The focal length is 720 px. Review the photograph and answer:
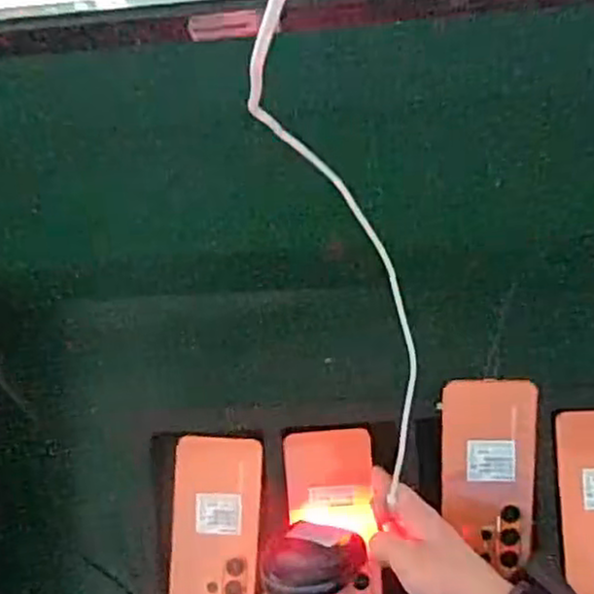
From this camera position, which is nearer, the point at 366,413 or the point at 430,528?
the point at 430,528

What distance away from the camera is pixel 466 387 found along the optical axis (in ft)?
1.97

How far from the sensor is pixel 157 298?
64.9 centimetres

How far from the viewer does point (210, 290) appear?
0.63m

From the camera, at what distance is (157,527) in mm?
612

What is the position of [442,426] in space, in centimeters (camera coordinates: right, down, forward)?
(12.5, 11.2, 60.0)

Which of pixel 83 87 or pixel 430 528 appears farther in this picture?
pixel 83 87

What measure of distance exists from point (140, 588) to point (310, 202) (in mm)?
364

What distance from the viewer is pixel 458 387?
0.60 metres

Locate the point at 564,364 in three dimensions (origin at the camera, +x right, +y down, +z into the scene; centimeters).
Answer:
(23.5, 6.1, 62.6)

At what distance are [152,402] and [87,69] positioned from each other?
28.1 centimetres

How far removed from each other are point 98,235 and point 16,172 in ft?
0.28

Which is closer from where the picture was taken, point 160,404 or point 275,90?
point 275,90

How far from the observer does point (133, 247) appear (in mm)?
653

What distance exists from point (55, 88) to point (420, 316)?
359 millimetres

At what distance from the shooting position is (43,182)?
2.147 feet

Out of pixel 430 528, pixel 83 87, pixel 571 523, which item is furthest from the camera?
pixel 83 87

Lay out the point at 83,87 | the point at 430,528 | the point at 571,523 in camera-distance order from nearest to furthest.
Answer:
the point at 430,528, the point at 571,523, the point at 83,87

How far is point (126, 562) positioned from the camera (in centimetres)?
61.2

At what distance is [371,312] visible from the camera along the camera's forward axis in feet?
1.97

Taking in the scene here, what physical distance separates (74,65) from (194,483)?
14.29 inches

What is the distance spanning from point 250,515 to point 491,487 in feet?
0.70

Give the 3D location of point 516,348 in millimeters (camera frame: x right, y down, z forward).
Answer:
(191, 47, 620)
